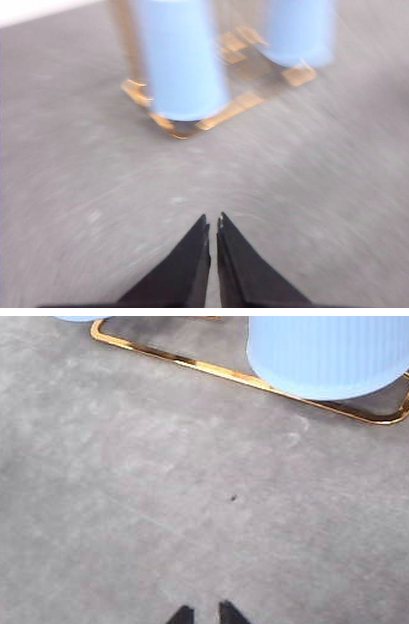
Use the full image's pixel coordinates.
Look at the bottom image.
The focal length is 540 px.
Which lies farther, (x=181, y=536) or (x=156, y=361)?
(x=156, y=361)

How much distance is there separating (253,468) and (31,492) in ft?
0.433

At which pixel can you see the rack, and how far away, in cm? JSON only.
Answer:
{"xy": [193, 360], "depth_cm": 34.7}

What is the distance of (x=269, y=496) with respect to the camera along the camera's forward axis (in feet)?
0.902

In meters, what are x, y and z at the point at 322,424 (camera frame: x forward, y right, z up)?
(0.294, 0.064, 0.025)

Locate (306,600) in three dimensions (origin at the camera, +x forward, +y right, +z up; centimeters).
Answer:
(23.8, 4.5, -5.8)

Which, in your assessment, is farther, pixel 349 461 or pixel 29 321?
pixel 29 321

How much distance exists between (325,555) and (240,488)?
5.9cm

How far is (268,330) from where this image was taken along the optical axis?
244mm

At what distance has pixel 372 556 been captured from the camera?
24.3cm

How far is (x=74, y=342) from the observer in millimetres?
393

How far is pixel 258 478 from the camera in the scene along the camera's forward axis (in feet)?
0.930

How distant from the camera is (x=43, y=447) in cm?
33.7

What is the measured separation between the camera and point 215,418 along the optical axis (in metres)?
0.316

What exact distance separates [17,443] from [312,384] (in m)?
0.196

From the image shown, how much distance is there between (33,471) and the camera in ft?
1.074

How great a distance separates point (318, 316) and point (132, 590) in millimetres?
151

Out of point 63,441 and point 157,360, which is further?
point 157,360
